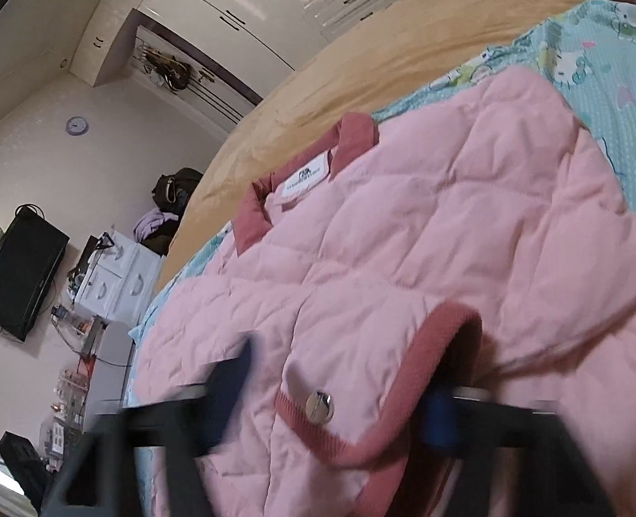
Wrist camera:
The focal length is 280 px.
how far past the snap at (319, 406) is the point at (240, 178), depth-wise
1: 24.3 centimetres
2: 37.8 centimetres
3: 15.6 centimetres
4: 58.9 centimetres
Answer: 4
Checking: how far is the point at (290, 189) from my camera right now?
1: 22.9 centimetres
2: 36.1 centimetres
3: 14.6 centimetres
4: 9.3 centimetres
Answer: 2
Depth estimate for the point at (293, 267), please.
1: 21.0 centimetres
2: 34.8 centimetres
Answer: 1
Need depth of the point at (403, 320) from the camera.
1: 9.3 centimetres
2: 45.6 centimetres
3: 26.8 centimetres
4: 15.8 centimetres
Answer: 1
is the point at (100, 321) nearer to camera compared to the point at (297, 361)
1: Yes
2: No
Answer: 2
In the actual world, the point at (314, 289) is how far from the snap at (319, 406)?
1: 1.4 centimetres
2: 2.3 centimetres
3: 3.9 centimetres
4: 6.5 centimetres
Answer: 4
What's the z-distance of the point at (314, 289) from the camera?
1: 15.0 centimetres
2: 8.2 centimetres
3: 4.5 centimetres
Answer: 1
